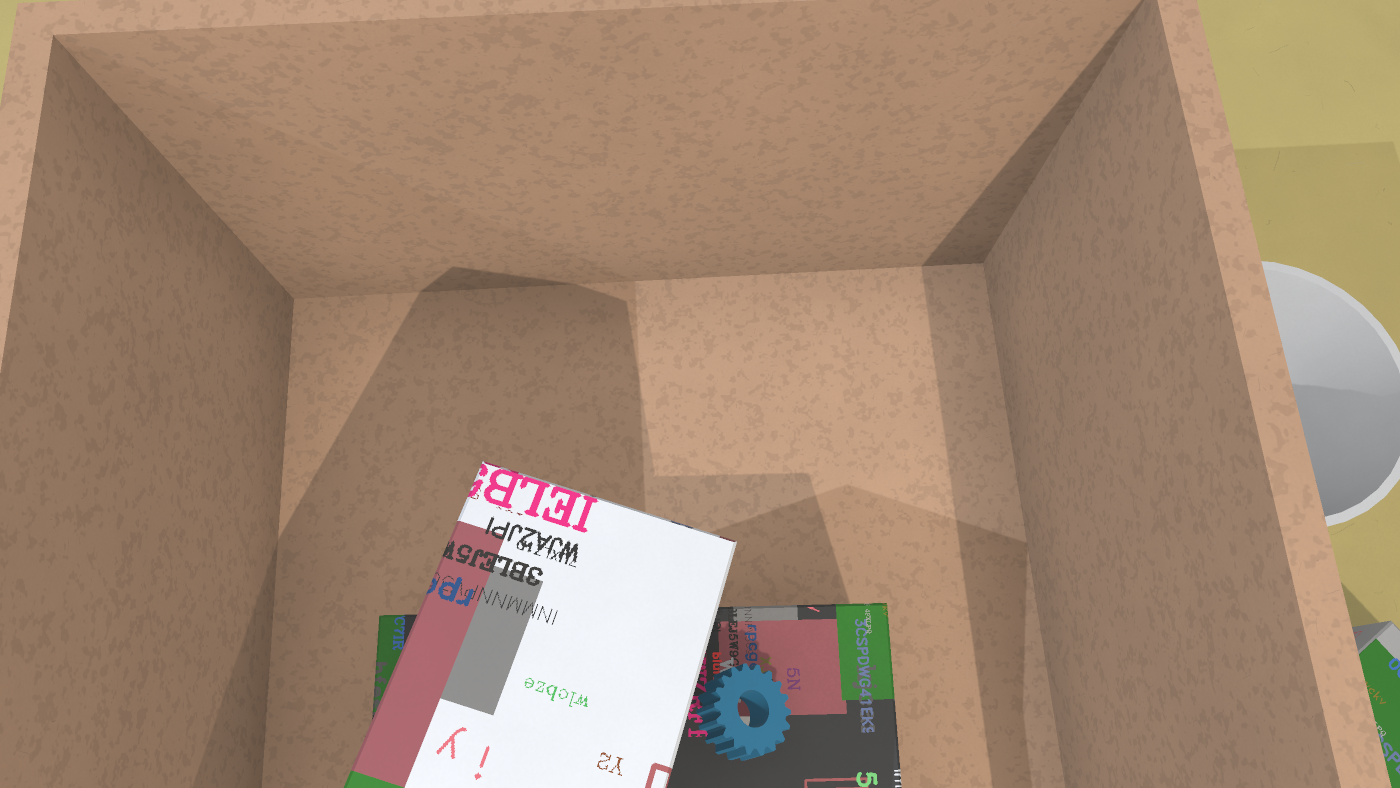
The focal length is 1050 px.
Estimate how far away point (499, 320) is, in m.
0.42
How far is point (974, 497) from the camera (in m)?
0.40
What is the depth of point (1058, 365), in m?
0.35
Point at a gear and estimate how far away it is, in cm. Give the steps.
Position in the image: (758, 704)
Opposite edges: (699, 727), (787, 698)
Size in pixels = √((787 − 699)² + (727 − 698)²) = 93 px
True size ≈ 2.7 cm
Depth = focal length × true size ÷ size in pixels = 1050 × 2.7 ÷ 93 = 30.5 cm
